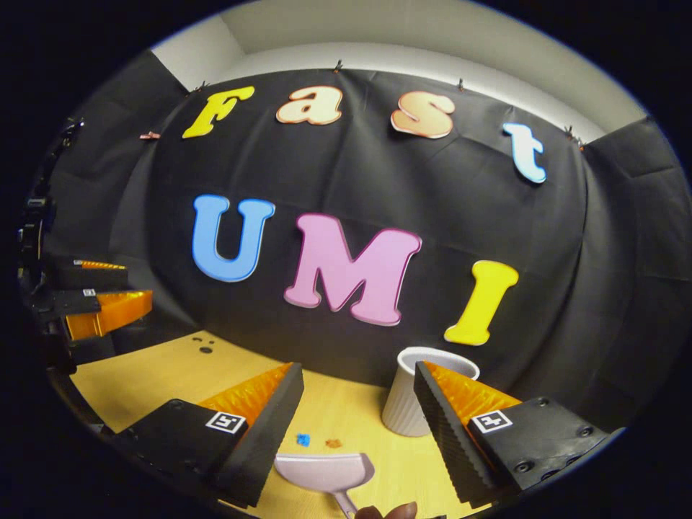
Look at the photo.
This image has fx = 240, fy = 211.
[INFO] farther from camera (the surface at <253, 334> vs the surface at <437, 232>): the surface at <253, 334>
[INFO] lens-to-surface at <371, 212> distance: 635 millimeters
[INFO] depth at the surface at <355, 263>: 656 millimeters
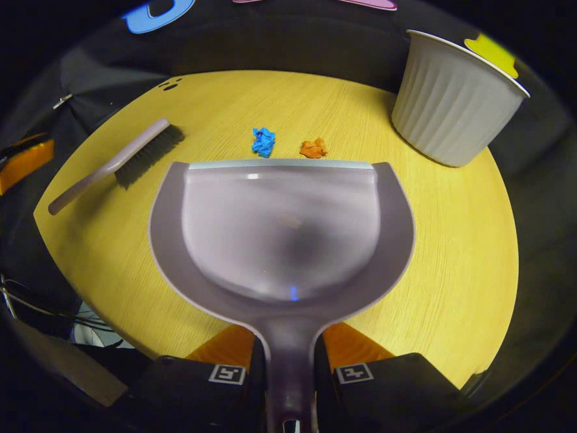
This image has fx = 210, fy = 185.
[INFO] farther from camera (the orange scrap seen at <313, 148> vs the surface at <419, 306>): the orange scrap seen at <313, 148>
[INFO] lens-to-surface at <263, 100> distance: 362 millimeters
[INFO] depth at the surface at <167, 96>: 431 millimeters
